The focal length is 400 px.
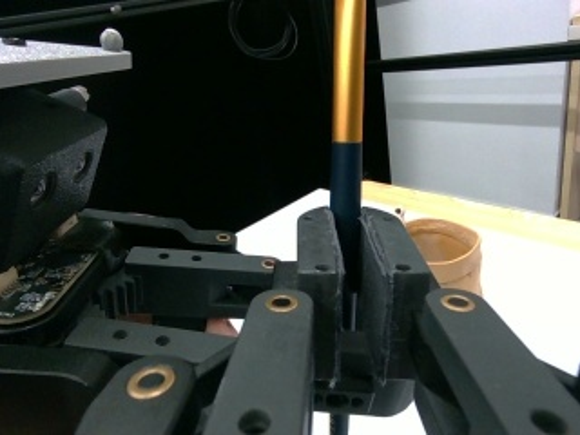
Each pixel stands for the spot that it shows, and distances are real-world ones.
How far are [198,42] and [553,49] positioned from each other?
921mm

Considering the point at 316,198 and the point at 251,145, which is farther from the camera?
the point at 251,145

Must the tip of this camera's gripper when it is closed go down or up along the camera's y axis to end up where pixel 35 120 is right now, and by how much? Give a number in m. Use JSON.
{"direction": "up", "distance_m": 0.034}

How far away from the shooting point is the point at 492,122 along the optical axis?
54.42 inches

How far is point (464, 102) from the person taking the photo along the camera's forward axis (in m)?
1.42

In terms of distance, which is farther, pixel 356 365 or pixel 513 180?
pixel 513 180

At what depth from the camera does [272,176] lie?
1.33 meters

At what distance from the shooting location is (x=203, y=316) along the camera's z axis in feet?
0.47

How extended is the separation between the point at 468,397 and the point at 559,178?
155.4 centimetres

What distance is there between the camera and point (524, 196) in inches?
55.82

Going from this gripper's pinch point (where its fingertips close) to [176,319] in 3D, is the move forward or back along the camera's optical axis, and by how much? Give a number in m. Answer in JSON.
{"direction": "forward", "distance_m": 0.032}

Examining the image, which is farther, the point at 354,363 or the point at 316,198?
the point at 316,198

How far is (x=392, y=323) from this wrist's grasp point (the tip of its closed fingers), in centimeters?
3.9

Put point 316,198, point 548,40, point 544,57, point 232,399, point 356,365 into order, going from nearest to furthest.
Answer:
point 232,399 < point 356,365 < point 316,198 < point 544,57 < point 548,40

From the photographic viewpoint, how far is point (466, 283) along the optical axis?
29.7 cm

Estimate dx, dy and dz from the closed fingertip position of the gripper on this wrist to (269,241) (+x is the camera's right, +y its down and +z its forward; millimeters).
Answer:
(-43, 27, 429)

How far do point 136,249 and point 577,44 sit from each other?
114.6cm

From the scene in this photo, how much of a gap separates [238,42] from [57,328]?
1.19m

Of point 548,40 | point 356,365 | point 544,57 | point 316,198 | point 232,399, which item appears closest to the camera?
point 232,399

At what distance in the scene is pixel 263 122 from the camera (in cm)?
127.0

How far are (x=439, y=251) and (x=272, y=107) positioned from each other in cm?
102.8

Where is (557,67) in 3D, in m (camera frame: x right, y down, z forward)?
(0.828, -0.464, 1.168)

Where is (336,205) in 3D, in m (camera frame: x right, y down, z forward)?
(0.012, -0.003, 0.099)

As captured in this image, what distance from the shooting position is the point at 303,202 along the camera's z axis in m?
0.64

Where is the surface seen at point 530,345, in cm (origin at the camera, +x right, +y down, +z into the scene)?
(18.5, 9.9, 29.2)

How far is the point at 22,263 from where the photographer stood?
117 millimetres

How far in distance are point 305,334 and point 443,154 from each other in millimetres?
1657
